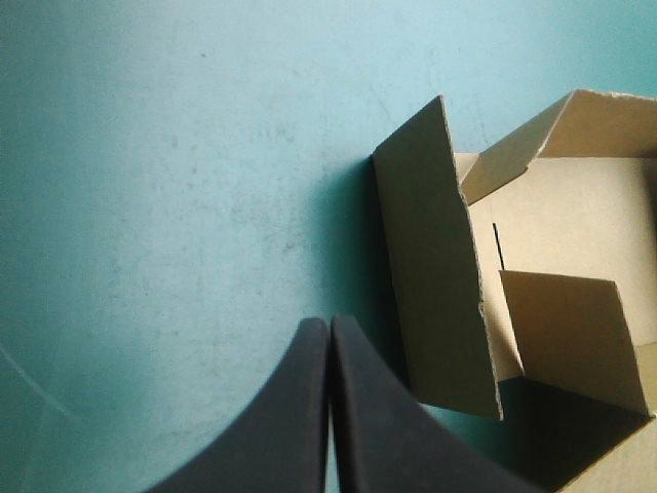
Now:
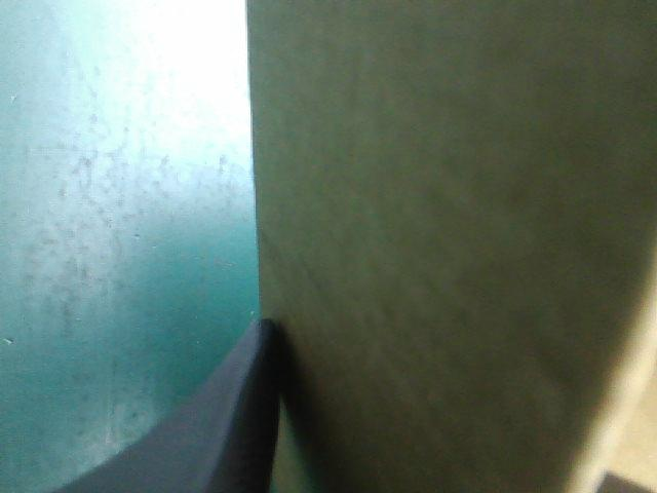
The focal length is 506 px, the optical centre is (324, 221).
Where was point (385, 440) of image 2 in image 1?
on the gripper
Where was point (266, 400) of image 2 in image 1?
on the gripper
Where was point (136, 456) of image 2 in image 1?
on the gripper
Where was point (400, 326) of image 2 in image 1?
on the gripper
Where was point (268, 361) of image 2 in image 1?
on the gripper
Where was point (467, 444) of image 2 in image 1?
on the gripper
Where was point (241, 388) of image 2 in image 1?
on the gripper
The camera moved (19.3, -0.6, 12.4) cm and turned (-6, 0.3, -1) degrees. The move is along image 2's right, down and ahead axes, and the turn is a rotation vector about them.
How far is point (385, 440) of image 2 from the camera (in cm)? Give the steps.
Match in image 1: it moves with the camera, so can't triangulate
Depth ≈ 6.8 cm
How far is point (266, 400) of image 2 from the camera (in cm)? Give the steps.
Match in image 1: it moves with the camera, so can't triangulate
Depth ≈ 9.2 cm
